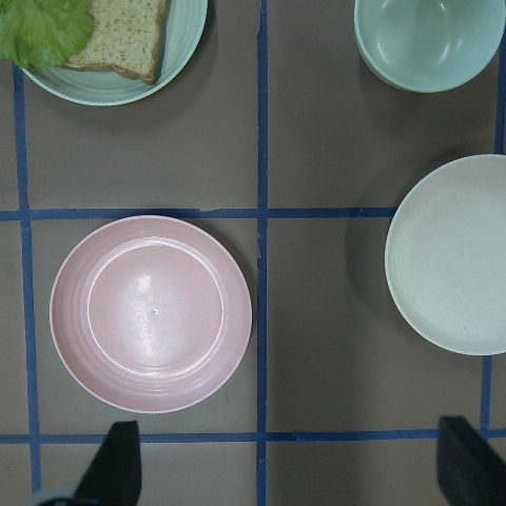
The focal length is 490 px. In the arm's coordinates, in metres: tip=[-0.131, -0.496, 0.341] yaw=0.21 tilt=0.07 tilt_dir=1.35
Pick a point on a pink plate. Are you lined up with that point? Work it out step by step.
Pink plate: at (152, 305)
Going straight down, the gripper lands at: (253, 292)
Error right in the picture: about -0.104 m
Error up in the picture: about -0.010 m
Picture right, in the arm's axes = (cos(yaw), sin(yaw)) = (cos(0.21), sin(0.21)) = (0.978, 0.208)
Picture up, in the arm's axes = (-sin(yaw), cos(yaw)) = (-0.208, 0.978)
Move = error right * picture right + error up * picture up = -0.104 * (0.978, 0.208) + (-0.010) * (-0.208, 0.978) = (-0.100, -0.031) m
Target = tip + move = (-0.131, -0.496) + (-0.100, -0.031) = (-0.231, -0.527) m
Distance to move = sqrt((-0.100)^2 + (-0.031)^2) = 0.105 m
Lined up (within 0.02 m)? 0.105 >= 0.02, so no
